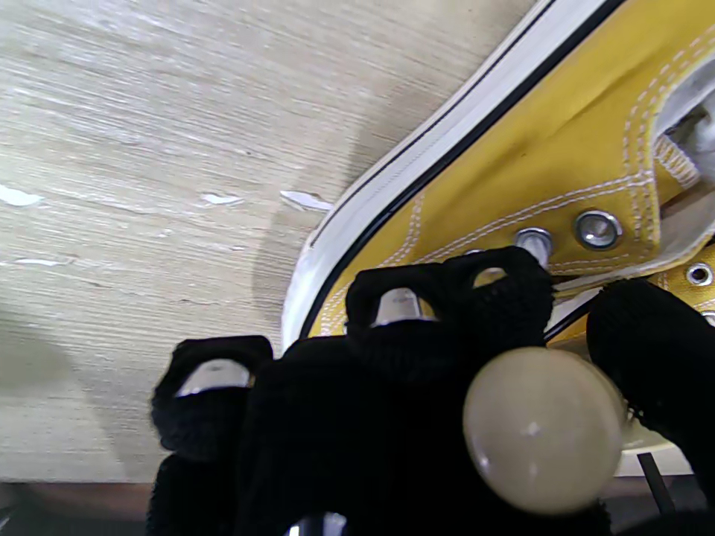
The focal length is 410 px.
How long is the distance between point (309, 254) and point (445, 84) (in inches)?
2.97

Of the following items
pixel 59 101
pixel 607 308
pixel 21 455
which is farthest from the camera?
pixel 21 455

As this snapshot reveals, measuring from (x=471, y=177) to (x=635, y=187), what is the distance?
0.04 metres

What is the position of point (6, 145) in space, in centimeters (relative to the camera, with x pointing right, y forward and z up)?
(-11.2, 13.9, 3.9)

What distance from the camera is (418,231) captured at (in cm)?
11.9

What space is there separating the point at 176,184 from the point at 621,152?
140 mm

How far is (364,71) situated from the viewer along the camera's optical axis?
12.4 centimetres

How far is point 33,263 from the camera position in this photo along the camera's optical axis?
17.9 cm

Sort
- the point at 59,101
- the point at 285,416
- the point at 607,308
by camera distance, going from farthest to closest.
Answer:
the point at 59,101
the point at 607,308
the point at 285,416

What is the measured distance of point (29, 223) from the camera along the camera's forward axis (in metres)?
0.16

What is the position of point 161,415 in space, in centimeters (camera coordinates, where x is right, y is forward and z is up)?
(-4.6, 10.0, -3.5)

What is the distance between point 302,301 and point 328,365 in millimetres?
73

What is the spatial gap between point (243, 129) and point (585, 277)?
11.5 centimetres

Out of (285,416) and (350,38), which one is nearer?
(285,416)

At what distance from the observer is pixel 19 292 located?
0.19 metres

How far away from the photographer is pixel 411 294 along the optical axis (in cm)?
9.3

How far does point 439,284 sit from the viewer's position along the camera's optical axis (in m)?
0.10

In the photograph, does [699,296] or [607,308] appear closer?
[607,308]

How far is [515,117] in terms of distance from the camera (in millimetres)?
97

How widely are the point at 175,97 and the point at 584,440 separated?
0.14 metres

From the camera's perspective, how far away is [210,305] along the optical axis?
205 millimetres

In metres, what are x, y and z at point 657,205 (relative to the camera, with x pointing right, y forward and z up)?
(0.068, 0.087, 0.014)
